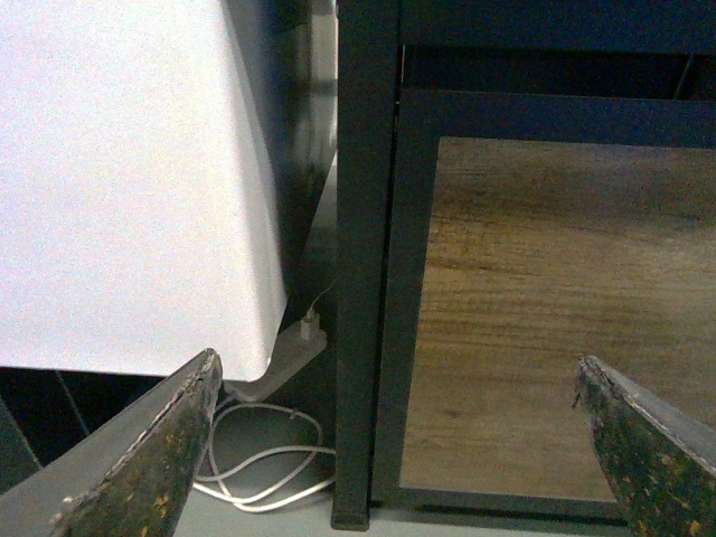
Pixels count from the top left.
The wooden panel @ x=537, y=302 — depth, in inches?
14.5 inches

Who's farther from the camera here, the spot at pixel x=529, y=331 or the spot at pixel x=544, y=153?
the spot at pixel x=529, y=331

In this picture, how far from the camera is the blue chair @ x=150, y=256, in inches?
I don't see a blue chair.

